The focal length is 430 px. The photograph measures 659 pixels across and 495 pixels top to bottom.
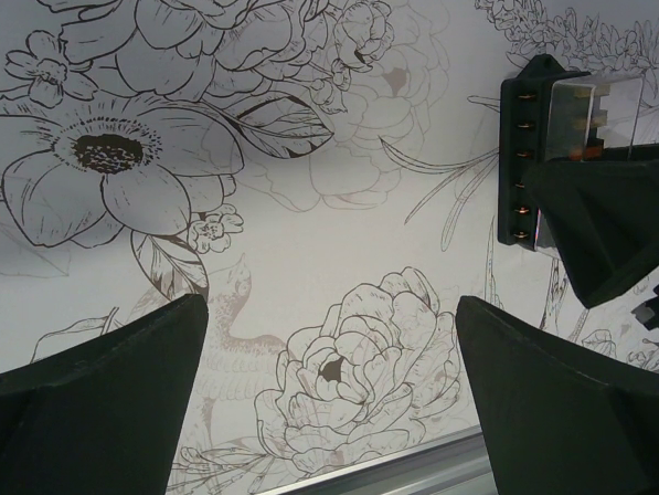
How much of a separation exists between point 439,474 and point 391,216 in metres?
0.205

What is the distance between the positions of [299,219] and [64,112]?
101 mm

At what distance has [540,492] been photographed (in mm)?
89

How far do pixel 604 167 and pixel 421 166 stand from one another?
0.270 feet

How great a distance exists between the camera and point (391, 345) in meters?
0.253

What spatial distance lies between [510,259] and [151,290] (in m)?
0.212

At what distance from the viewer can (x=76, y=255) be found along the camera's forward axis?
16.9 cm

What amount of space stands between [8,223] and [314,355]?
0.483 feet

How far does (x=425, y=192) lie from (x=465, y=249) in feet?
0.160

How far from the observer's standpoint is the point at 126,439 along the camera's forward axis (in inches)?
3.73

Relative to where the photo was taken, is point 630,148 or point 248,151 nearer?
point 248,151

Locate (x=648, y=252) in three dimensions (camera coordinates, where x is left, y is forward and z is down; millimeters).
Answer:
(-122, 163, 2)

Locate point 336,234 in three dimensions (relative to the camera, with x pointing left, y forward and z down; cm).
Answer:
(-0.3, 21.5, -0.6)

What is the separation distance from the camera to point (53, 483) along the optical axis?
0.072 meters

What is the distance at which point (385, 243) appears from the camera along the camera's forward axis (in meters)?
0.229

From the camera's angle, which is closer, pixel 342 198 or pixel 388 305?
pixel 342 198

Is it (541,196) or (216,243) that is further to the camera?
(541,196)

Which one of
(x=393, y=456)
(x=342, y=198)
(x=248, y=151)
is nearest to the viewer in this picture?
(x=248, y=151)

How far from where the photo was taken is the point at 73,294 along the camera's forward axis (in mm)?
173

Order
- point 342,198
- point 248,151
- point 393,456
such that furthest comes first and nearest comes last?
1. point 393,456
2. point 342,198
3. point 248,151

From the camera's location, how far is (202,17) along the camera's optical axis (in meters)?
0.163

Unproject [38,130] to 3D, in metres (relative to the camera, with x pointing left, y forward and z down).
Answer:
(0.103, 0.152, -0.041)

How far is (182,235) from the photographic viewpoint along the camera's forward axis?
0.184 meters
